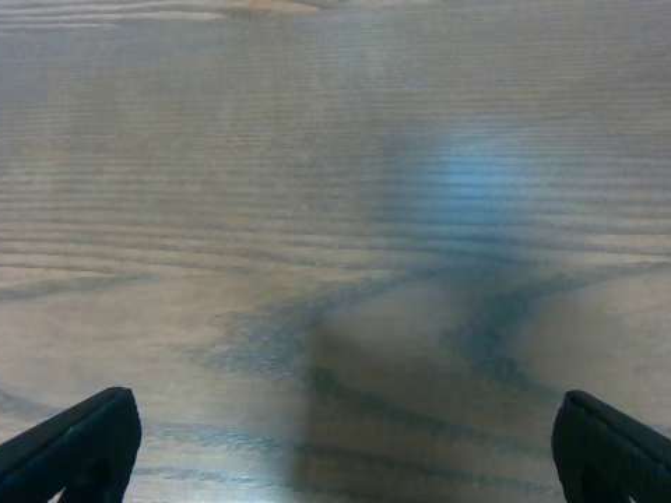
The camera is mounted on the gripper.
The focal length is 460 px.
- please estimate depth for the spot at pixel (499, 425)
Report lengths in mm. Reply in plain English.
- 180mm from the camera.
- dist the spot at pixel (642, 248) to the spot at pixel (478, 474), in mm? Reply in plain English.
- About 125mm apart.
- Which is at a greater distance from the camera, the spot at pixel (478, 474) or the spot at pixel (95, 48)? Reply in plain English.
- The spot at pixel (95, 48).
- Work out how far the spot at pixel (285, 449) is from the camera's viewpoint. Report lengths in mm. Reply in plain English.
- About 185mm.
